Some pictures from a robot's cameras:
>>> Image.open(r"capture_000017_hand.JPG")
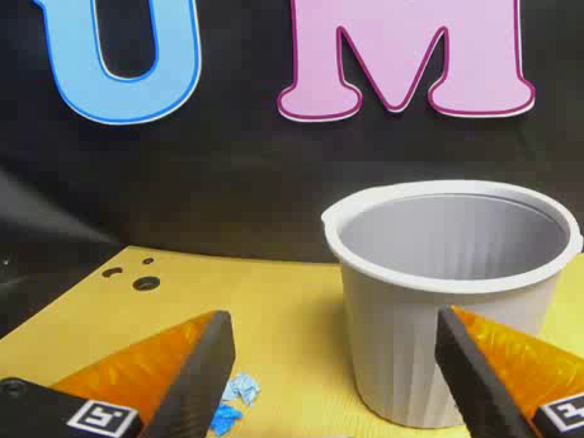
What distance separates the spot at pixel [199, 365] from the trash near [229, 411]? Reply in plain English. The direct distance between the spot at pixel [199, 365] and the trash near [229, 411] works out to 390 mm.
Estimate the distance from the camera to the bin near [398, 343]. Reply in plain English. The bin near [398, 343] has a depth from the camera of 305 mm.
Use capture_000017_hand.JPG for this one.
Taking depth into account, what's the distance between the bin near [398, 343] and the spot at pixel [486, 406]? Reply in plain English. The distance separating the bin near [398, 343] and the spot at pixel [486, 406] is roughly 221 mm.
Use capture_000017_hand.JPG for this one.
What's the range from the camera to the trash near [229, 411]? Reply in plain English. The trash near [229, 411] sits 440 mm from the camera.
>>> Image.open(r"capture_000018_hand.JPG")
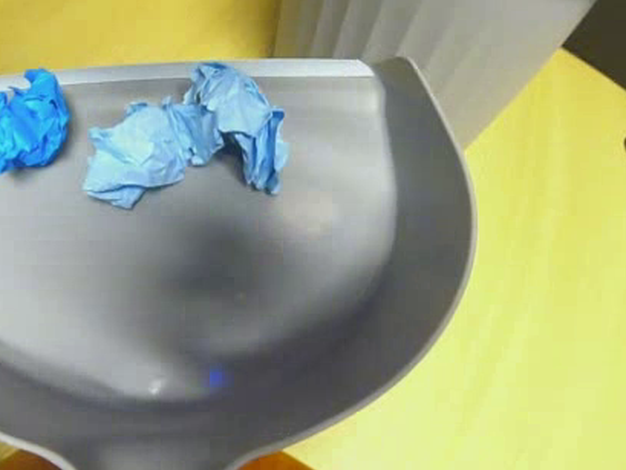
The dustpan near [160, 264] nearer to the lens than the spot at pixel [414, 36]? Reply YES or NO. YES
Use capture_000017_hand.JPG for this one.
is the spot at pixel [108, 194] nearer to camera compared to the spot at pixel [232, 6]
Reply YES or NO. NO
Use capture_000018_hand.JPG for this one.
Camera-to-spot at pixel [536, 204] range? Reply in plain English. The depth of the spot at pixel [536, 204] is 413 mm.
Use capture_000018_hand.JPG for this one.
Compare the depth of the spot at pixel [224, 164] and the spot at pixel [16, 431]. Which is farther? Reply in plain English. From the camera's viewpoint, the farther of the spot at pixel [224, 164] and the spot at pixel [16, 431] is the spot at pixel [224, 164].
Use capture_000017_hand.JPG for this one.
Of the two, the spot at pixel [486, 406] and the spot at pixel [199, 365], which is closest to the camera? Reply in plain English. Looking at the spot at pixel [486, 406] and the spot at pixel [199, 365], the camera sits closer to the spot at pixel [486, 406].
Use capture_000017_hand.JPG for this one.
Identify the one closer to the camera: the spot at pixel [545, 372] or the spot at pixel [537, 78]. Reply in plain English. Looking at the spot at pixel [545, 372] and the spot at pixel [537, 78], what sits nearer the lens is the spot at pixel [545, 372].
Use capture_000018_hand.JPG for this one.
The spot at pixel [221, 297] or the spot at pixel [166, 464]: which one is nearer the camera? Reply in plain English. Checking the spot at pixel [221, 297] against the spot at pixel [166, 464], the one with less depth is the spot at pixel [166, 464].
